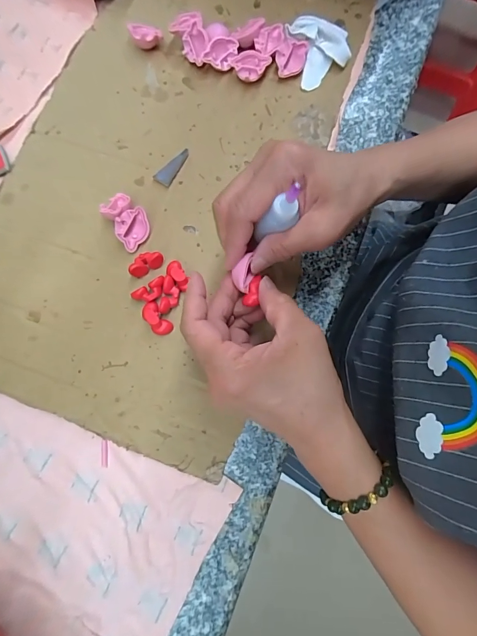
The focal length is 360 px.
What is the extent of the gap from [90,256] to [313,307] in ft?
0.665

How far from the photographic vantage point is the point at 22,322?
1.002 feet

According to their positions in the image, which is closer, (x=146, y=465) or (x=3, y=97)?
(x=146, y=465)

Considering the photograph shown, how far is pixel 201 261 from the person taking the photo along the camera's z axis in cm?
31.8

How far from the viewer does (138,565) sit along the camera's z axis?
268mm

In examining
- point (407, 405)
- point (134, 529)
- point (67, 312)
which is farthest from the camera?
point (67, 312)

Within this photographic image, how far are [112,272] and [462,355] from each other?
270 millimetres

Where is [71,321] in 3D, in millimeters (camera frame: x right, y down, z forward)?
(-143, 3, 306)

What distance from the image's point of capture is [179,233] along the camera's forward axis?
323 mm

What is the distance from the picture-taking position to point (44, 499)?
0.280m

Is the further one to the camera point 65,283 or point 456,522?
point 65,283

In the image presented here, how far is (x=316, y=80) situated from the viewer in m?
0.356

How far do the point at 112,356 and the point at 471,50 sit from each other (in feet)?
5.803

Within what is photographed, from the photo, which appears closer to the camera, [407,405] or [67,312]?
[407,405]

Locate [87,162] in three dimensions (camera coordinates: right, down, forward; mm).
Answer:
(-145, -149, 342)

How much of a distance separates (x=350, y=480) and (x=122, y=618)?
7.79 inches

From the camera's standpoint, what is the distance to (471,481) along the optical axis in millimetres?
177

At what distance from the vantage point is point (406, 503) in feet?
0.724

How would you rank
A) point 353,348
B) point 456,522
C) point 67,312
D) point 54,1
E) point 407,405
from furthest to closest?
point 54,1
point 353,348
point 67,312
point 407,405
point 456,522

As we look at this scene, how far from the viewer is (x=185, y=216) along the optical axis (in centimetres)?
32.8

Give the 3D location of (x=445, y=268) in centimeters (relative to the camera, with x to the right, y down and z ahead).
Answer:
(13.6, -3.3, 23.5)

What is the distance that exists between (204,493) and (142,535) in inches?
2.21

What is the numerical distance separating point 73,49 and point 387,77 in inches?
12.92
